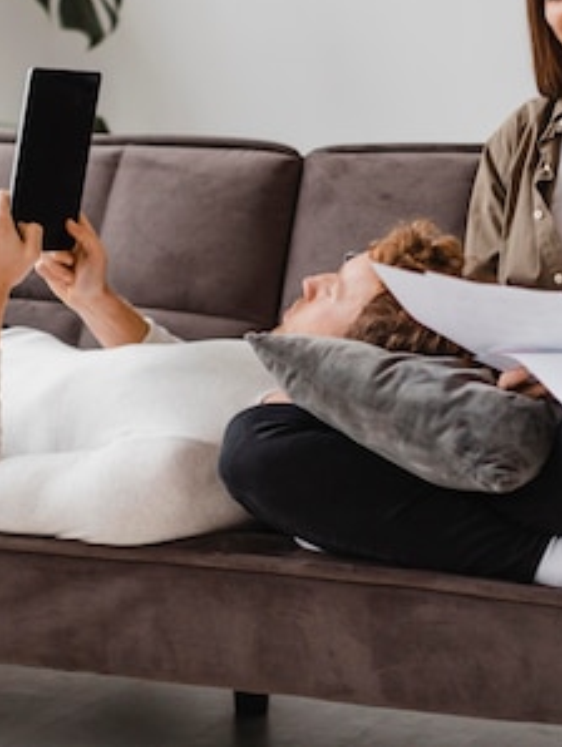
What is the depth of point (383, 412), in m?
2.061
